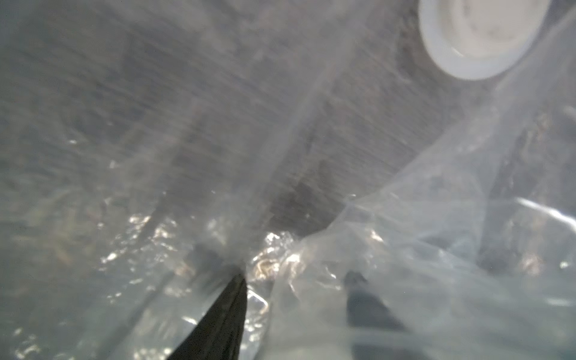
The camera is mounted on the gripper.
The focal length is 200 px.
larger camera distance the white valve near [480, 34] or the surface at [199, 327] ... white valve near [480, 34]
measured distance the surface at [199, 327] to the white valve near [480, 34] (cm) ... 15
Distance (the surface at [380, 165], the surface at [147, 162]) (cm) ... 10
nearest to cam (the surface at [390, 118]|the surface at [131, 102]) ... surface at [131, 102]
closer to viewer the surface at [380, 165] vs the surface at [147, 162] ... surface at [147, 162]
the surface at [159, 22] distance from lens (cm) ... 7
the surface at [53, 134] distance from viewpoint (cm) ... 7
